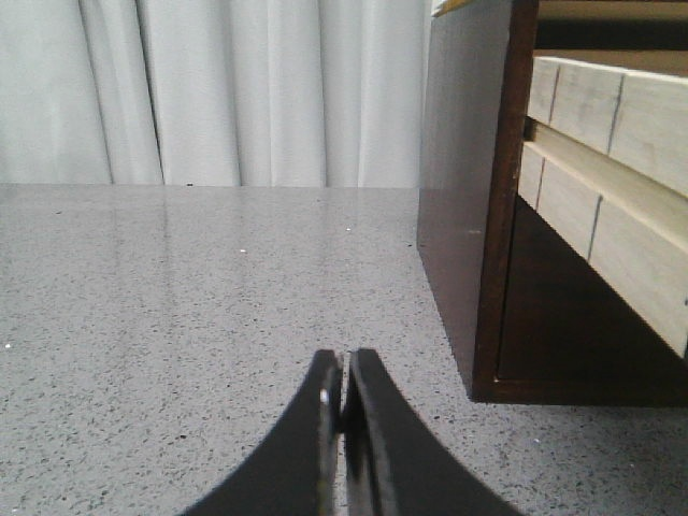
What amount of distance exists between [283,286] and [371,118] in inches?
14.12

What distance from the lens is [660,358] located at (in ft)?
0.899

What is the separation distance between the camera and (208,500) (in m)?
0.063

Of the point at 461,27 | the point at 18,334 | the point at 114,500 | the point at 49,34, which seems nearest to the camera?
the point at 114,500

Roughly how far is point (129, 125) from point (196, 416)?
54.4 cm

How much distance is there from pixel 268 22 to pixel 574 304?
1.772 ft

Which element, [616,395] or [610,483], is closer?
[610,483]

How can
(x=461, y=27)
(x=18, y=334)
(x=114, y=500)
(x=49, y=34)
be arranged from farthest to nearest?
(x=49, y=34) → (x=18, y=334) → (x=461, y=27) → (x=114, y=500)

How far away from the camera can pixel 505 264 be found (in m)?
0.260

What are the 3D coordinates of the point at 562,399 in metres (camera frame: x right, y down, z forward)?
(0.116, 0.086, 0.284)

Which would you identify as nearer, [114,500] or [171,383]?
[114,500]

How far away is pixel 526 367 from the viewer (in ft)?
0.912

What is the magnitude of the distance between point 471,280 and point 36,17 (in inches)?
26.39

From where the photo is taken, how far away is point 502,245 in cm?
25.7

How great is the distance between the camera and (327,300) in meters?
0.404

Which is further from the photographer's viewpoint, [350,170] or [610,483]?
[350,170]

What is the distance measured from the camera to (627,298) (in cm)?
15.2

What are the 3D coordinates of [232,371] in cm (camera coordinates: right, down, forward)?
(-6.6, 7.9, 31.3)

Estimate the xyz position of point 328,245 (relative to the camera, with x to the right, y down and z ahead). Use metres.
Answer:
(-0.016, 0.009, 0.522)

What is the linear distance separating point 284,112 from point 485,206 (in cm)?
49.1

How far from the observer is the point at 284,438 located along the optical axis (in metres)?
0.078

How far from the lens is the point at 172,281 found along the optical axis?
17.16 inches

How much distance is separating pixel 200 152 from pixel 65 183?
7.88 inches
